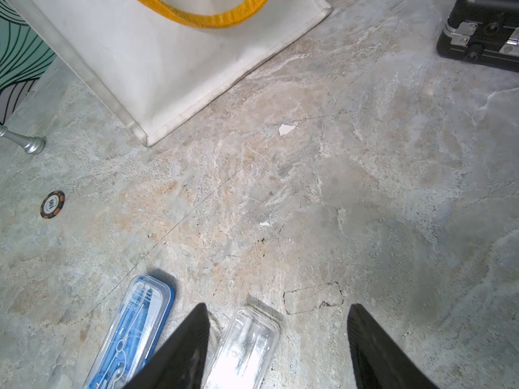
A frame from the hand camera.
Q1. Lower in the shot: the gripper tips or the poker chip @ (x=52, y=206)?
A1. The gripper tips

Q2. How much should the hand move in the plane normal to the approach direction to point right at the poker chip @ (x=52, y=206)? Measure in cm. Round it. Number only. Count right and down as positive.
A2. [-33, 7]

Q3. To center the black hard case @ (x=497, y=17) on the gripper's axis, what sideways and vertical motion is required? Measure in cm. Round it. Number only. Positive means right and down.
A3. [20, -13]

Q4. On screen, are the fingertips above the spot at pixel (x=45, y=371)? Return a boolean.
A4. True

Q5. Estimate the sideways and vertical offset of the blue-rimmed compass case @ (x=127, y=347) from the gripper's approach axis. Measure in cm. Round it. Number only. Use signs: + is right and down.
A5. [-14, 13]

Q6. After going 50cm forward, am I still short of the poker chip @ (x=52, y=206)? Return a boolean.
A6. False

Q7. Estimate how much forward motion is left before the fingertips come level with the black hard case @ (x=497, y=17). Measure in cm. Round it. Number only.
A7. 18

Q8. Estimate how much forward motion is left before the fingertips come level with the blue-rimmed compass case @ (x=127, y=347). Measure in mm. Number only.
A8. 64

